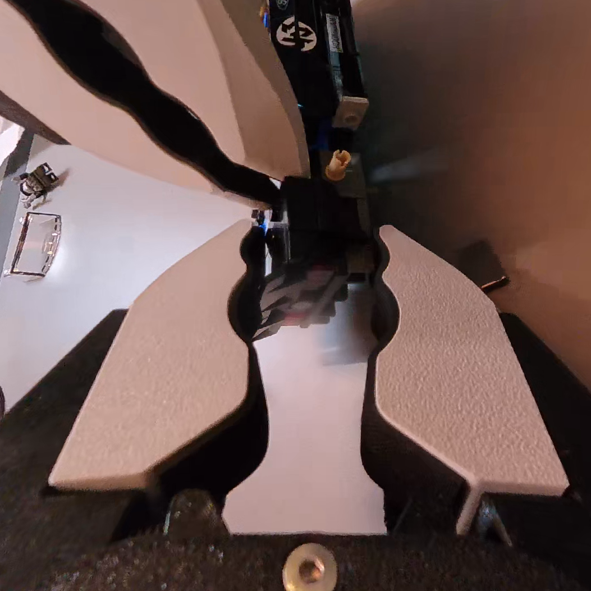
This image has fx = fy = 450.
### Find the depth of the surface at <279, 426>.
0.176 m

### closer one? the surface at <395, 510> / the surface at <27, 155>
the surface at <395, 510>

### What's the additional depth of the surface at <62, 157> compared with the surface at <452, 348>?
0.288 m

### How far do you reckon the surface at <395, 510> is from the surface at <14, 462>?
0.108 m

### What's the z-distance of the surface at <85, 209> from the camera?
0.322 m

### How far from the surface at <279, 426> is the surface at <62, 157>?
0.313 m

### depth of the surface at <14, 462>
0.068 m

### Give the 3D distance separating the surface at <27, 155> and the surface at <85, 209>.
0.155 m

